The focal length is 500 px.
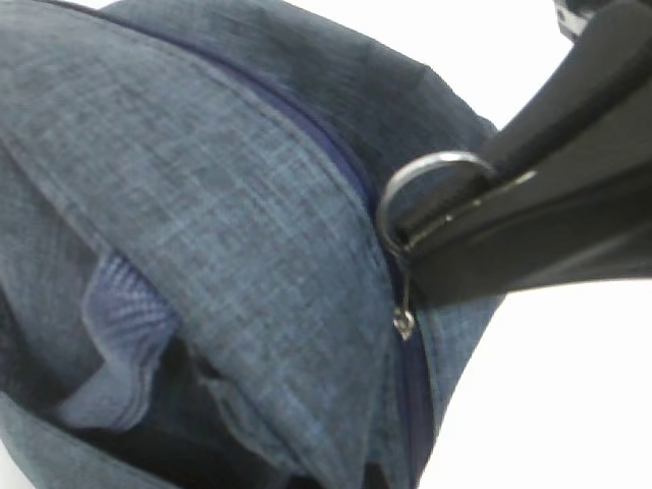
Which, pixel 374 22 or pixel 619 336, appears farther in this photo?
pixel 374 22

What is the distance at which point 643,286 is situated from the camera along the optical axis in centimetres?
36.4

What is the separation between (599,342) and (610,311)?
0.095 feet

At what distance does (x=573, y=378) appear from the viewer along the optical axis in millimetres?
315

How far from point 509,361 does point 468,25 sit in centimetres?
36.6

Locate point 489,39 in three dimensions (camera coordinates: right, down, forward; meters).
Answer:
(0.168, -0.194, 0.519)

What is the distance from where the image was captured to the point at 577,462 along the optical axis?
28.6 centimetres

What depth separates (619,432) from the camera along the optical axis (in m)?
0.299

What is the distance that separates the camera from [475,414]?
29.5 cm

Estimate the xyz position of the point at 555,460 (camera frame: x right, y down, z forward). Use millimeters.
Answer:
(129, 131, 285)

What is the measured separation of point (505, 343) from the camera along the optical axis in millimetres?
325

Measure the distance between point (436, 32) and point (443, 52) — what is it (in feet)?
0.116

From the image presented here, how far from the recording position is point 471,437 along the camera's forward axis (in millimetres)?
287

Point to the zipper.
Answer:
(351, 173)

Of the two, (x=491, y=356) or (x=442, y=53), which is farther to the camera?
(x=442, y=53)

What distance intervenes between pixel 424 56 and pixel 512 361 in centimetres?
30.5

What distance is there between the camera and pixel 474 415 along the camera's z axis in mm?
295
